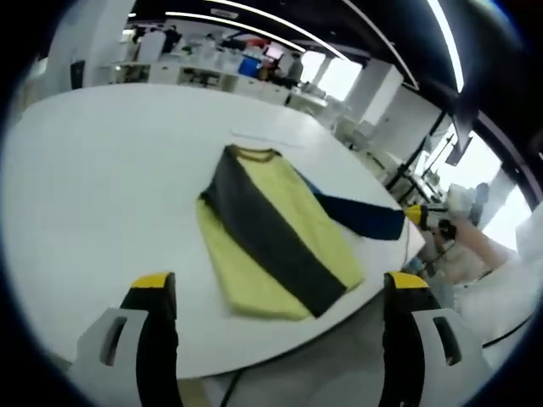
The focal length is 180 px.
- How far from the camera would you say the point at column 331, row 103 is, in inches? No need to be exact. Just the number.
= 89
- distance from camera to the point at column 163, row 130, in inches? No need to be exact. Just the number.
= 16
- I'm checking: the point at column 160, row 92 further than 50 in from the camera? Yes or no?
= no
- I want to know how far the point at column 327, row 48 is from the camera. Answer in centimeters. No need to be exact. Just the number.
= 491
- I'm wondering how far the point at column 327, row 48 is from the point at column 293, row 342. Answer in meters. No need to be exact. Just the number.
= 7.80
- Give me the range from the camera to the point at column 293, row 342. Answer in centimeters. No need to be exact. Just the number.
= 19
